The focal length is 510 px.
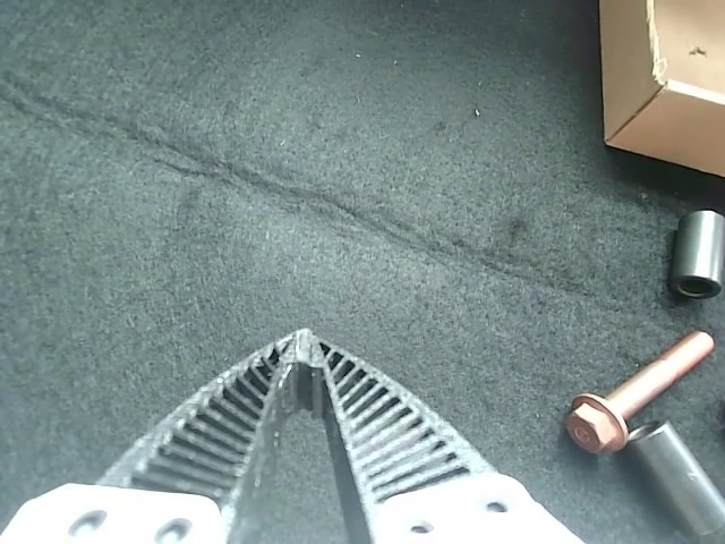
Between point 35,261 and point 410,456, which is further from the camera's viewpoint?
point 35,261

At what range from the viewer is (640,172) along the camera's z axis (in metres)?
0.225

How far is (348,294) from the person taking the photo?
0.564ft

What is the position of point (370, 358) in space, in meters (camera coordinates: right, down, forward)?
(0.006, 0.030, 0.164)

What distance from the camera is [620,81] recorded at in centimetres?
22.9

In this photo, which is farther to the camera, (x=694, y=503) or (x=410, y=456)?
(x=694, y=503)

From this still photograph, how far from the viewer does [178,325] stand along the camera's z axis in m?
0.159

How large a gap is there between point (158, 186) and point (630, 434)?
17.9cm

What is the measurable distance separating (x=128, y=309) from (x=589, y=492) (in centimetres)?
15.4

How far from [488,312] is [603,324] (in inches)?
1.74

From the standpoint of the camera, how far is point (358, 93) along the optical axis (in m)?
0.212

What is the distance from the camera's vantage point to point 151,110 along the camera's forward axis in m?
0.191

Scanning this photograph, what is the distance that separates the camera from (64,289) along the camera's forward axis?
158 mm

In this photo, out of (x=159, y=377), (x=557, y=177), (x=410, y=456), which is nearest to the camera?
(x=410, y=456)

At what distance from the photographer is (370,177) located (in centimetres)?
19.5

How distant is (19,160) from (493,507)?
0.180 m

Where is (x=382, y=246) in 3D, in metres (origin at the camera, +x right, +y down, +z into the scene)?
(0.011, -0.007, 0.182)
